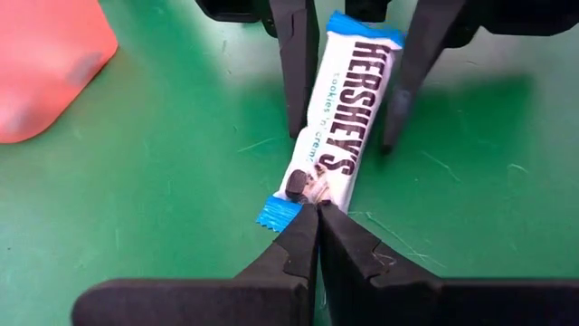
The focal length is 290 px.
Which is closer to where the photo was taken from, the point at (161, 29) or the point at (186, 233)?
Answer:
the point at (186, 233)
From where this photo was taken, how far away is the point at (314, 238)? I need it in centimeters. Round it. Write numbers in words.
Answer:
eight centimetres
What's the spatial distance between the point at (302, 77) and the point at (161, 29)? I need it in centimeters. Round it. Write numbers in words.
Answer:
fifteen centimetres
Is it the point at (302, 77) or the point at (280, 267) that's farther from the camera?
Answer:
the point at (302, 77)
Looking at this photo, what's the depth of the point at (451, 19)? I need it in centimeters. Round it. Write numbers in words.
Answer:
ten centimetres
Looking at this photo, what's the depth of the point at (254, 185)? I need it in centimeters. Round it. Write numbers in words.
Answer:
eleven centimetres
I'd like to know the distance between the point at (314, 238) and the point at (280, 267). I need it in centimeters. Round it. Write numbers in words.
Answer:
two centimetres
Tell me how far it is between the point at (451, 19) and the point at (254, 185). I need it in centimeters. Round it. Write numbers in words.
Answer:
nine centimetres
